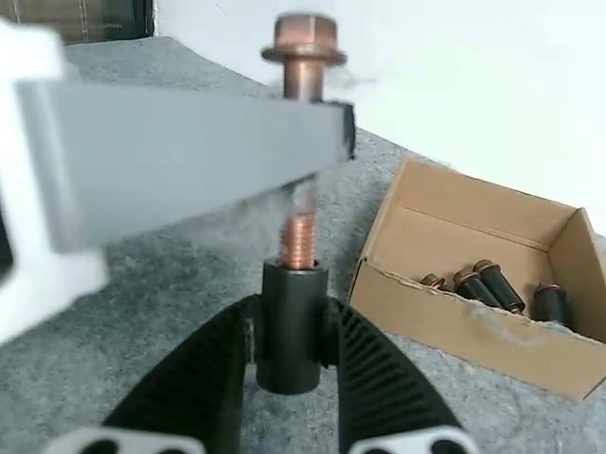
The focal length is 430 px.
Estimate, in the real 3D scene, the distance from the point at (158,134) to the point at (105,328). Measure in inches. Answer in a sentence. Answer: That's roughly 8.5 in.
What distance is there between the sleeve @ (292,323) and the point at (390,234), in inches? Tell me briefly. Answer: Straight line: 9.6 in.
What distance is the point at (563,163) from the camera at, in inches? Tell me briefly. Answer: Depth: 16.1 in.
